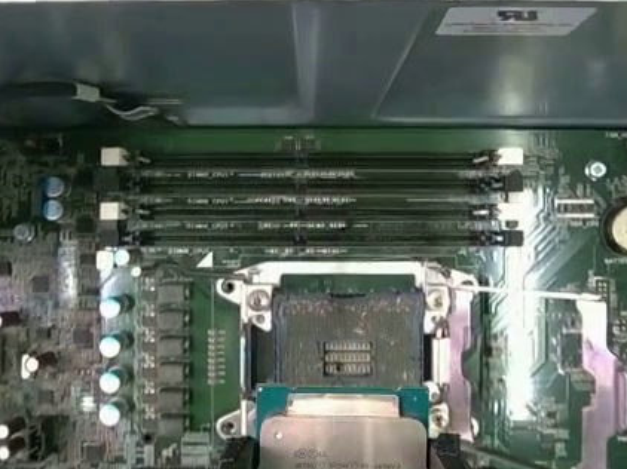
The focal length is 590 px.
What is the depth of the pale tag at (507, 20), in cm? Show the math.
True span ≈ 3.1 cm
Opposite edges: (442, 20), (587, 20)
Apparent span = 587 - 442 = 145 px
Distance = focal length · true span / apparent span = 590 · 3.1 / 145 = 12.6 cm
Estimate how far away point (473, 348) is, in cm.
23.3
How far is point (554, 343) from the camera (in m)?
0.233
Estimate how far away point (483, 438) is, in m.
0.232
